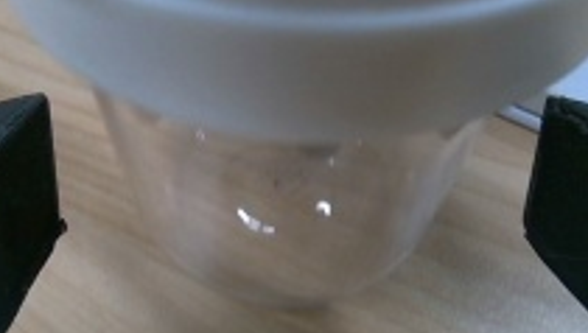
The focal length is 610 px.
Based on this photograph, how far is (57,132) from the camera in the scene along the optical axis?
0.161 m

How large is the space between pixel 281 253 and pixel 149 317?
3.4 centimetres

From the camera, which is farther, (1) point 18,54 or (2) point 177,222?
(1) point 18,54

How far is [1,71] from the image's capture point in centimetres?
17.1

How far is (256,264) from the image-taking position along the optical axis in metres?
0.145

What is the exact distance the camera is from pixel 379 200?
0.509 feet

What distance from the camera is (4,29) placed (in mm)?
179

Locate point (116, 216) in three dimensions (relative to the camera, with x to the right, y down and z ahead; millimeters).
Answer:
(-44, 12, 150)

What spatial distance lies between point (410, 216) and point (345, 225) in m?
0.016

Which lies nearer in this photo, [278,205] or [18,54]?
[278,205]

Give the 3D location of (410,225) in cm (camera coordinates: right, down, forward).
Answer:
(2.8, 1.4, 15.2)

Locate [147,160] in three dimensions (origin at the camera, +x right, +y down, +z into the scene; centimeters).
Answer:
(-3.9, -0.2, 15.8)

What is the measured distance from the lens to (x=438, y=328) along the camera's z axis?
0.140m

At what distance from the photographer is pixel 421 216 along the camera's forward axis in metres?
0.154

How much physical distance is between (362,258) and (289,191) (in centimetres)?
2.4

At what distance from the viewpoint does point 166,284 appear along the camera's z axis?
0.142 m

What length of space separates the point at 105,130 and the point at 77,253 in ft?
0.116

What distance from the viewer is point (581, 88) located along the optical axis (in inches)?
6.12

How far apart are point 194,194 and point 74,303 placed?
0.038 metres
